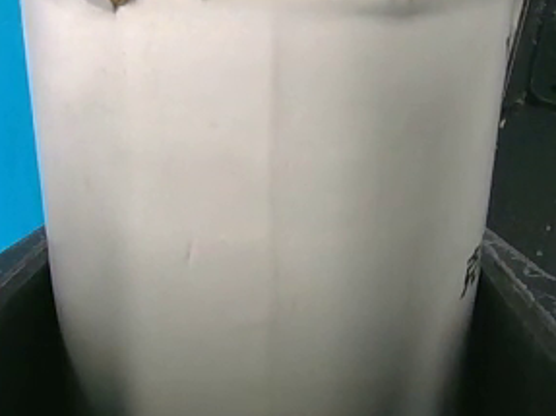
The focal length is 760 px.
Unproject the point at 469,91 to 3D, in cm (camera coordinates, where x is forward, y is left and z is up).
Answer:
(8.3, -2.1, 1.3)

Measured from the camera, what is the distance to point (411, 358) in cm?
9.6

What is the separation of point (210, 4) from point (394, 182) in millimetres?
28

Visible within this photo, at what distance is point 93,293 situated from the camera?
0.092 metres

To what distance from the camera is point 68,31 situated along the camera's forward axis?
0.258 feet

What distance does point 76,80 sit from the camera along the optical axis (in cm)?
8.0

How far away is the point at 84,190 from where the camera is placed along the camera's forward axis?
0.087 metres

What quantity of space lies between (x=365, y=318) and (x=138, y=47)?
40 millimetres

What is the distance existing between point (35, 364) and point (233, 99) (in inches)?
2.18

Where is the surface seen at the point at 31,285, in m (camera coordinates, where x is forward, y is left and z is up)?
(0.106, 0.034, -0.010)

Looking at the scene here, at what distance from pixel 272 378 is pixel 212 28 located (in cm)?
4.1

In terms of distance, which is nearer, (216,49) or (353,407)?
(216,49)

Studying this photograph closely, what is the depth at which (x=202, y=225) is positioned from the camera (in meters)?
0.081

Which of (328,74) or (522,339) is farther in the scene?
(522,339)

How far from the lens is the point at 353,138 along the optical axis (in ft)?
0.254

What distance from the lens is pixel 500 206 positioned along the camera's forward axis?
0.410m

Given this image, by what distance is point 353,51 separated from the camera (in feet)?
0.239

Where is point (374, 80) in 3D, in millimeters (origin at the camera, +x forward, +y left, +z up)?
(75, -10, 13)
